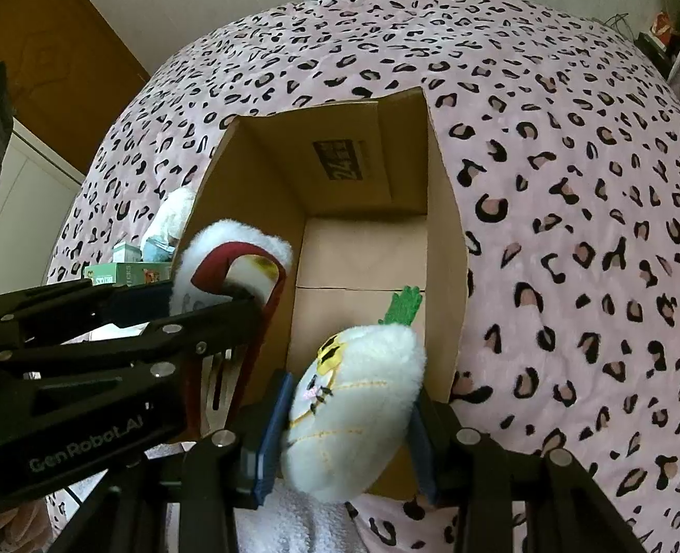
Measured from the camera, the surface at 408,99 is 17.8 cm away.
In camera coordinates, the surface at 88,236 has a depth of 50.4 cm.
Measured from the camera, the surface at 332,401 is 9.0 cm away.
